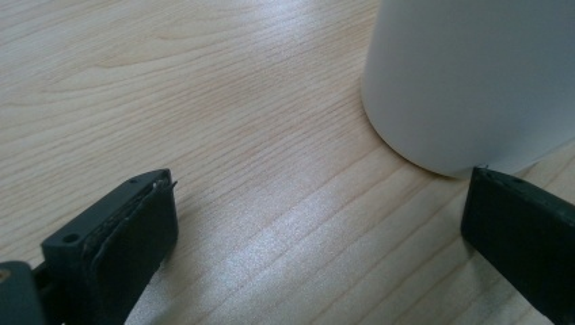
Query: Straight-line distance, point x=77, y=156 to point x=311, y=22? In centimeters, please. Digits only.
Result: 11.8
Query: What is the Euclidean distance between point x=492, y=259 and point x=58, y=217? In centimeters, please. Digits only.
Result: 13.8
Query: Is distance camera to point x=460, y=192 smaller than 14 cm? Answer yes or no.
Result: Yes.
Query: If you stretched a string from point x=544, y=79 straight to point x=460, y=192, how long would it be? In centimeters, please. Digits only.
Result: 5.4
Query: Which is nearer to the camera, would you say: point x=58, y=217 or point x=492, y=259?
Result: point x=492, y=259
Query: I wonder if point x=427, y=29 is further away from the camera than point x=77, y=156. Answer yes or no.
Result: No.
